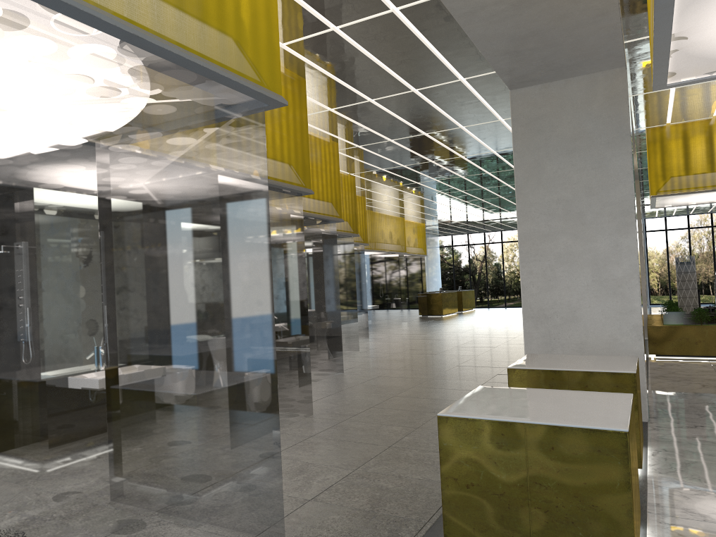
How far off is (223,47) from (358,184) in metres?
18.3

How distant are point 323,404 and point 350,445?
2957 mm

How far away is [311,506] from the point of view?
20.1 feet

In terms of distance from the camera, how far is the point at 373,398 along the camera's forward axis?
12.1 m

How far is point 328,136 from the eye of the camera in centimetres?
1507

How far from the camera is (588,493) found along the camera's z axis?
4773 millimetres

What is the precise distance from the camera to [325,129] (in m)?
14.4

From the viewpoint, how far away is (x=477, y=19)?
7850 millimetres

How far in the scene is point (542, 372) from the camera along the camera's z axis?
7.80 meters

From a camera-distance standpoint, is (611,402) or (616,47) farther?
(616,47)

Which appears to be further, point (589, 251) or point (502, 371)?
point (502, 371)

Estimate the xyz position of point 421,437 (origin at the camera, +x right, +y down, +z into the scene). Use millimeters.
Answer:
(852, 2427, 9039)

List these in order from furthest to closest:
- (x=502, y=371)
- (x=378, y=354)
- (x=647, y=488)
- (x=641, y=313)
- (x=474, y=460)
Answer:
(x=378, y=354), (x=502, y=371), (x=641, y=313), (x=647, y=488), (x=474, y=460)

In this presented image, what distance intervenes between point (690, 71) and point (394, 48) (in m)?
4.31

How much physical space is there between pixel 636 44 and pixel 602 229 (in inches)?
123

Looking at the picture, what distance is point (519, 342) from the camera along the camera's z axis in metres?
22.9

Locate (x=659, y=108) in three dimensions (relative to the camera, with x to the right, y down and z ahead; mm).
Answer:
(6559, -3579, 15617)

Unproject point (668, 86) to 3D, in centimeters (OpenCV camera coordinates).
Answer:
(308, -186, 714)

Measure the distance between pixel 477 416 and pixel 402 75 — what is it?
765 cm

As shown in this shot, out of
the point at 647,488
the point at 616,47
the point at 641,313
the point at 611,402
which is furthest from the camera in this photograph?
the point at 641,313

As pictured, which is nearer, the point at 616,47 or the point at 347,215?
the point at 616,47

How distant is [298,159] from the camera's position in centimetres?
1034

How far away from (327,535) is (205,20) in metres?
4.45
